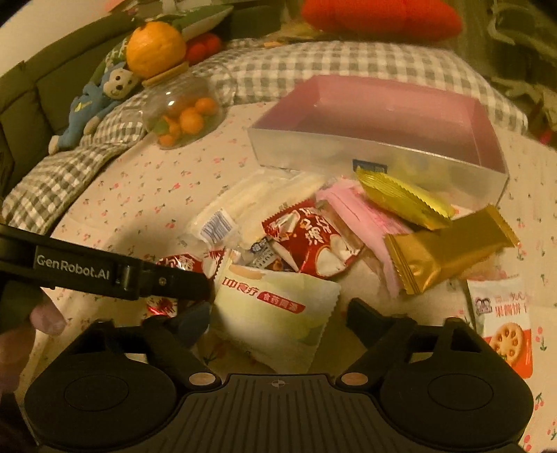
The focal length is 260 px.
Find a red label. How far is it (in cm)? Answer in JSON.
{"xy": [281, 302], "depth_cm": 14.7}
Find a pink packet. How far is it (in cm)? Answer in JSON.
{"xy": [362, 216], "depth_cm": 17.4}
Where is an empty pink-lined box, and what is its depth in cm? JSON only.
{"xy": [383, 118], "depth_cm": 31.2}
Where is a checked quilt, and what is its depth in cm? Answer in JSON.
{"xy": [313, 66], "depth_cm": 36.4}
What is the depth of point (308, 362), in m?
0.132
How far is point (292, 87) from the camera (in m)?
0.387
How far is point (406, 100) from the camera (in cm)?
31.1
